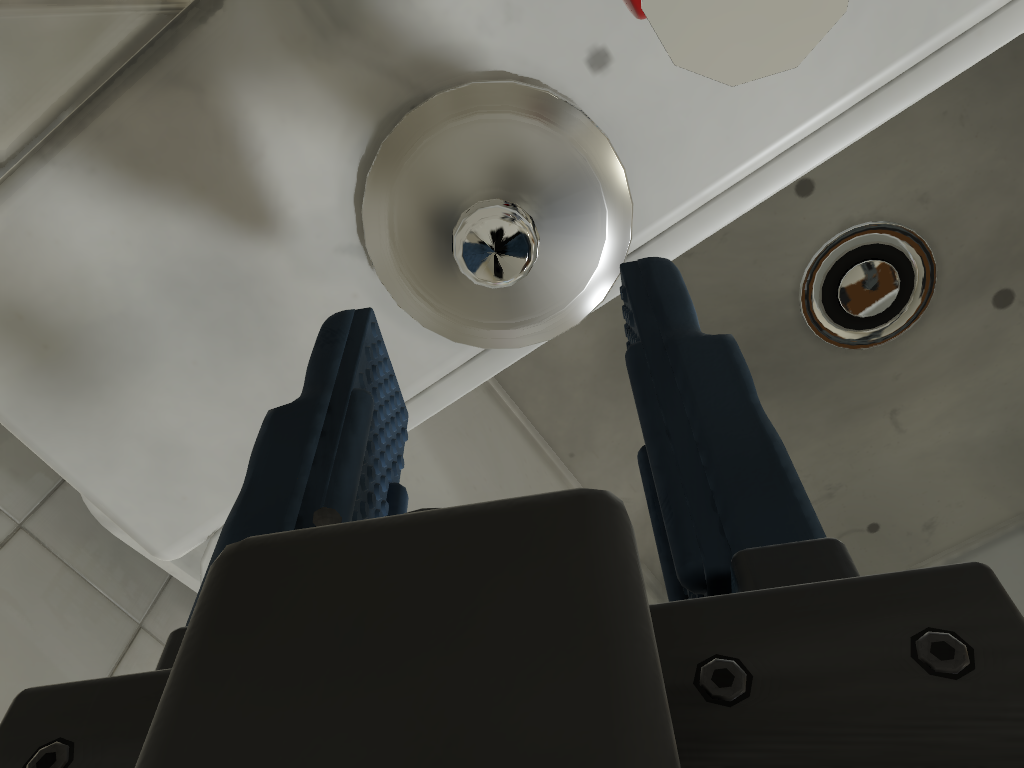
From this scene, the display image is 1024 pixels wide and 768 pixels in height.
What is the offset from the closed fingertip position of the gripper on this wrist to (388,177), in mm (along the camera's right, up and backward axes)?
(-29, 42, -31)

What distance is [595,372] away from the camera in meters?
0.560

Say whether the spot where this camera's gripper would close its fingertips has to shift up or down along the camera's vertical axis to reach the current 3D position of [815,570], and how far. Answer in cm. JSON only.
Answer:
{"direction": "down", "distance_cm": 2.8}

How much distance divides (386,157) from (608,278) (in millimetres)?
62

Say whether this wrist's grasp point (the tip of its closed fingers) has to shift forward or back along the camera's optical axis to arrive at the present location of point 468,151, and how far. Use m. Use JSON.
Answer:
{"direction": "forward", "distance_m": 0.026}

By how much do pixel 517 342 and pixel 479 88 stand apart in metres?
0.064

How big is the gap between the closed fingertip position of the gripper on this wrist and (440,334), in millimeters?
54

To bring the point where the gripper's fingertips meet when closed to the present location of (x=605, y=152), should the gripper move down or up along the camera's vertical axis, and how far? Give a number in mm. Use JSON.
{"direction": "up", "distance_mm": 47}

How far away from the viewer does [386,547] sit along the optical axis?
0.055m

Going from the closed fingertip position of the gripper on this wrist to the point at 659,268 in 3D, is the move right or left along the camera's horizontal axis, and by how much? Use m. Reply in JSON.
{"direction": "right", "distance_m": 0.028}

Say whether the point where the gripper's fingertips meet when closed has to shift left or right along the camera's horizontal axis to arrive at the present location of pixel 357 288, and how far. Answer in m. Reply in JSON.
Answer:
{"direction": "left", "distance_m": 0.040}

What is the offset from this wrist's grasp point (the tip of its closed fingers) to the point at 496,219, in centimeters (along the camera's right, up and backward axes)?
(-0.2, 2.8, -1.5)

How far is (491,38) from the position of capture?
0.181 meters

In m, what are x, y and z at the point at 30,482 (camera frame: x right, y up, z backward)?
(-0.638, -0.131, -1.038)

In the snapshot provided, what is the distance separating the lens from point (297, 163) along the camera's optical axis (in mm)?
194

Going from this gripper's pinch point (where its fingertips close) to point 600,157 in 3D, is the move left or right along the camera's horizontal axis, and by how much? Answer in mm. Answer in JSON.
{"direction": "right", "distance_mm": 22}

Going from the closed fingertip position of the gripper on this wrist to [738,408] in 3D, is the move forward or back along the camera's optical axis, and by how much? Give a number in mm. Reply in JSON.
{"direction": "back", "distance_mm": 51}

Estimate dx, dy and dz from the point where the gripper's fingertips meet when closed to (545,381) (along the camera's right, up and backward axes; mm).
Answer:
(25, -6, -406)

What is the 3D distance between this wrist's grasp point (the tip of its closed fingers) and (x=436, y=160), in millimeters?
55

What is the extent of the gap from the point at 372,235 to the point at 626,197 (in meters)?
0.064
